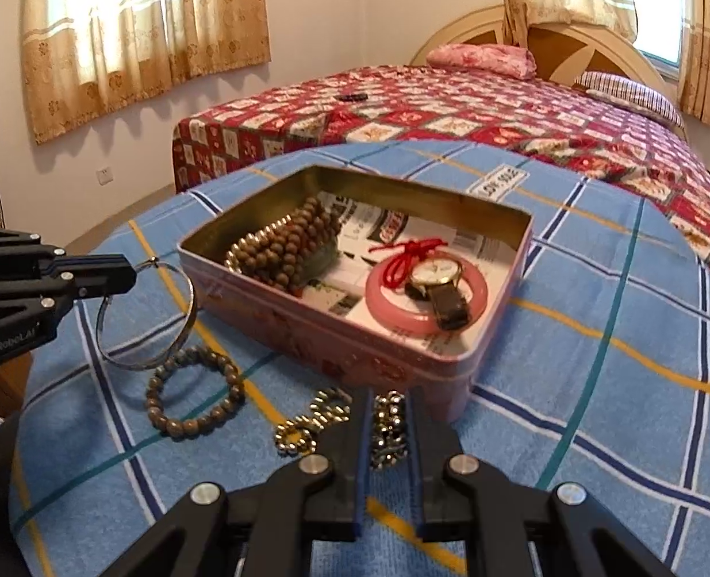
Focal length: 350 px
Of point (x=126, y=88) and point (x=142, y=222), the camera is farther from point (x=126, y=88).
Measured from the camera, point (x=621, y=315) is 18.9 cm away.
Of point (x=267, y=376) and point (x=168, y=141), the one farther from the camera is point (x=168, y=141).
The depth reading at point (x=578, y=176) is 35.4 cm.
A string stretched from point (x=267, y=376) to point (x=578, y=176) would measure 40.6 cm.
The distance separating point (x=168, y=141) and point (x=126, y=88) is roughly 46.1 cm.
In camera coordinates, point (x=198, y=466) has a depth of 14.2 cm.
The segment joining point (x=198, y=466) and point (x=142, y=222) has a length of 27.8 cm.
